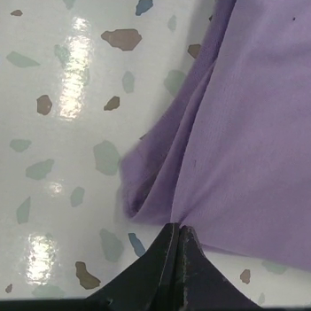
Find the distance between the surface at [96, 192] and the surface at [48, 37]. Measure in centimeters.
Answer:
Approximately 8.5cm.
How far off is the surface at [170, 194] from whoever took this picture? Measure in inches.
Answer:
Approximately 7.6in.
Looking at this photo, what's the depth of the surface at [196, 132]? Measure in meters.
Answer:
Approximately 0.183m.
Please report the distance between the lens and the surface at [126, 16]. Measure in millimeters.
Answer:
Approximately 194mm.
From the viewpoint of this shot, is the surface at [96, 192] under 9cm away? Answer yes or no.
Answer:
No.
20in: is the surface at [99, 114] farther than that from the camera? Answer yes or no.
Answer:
No.
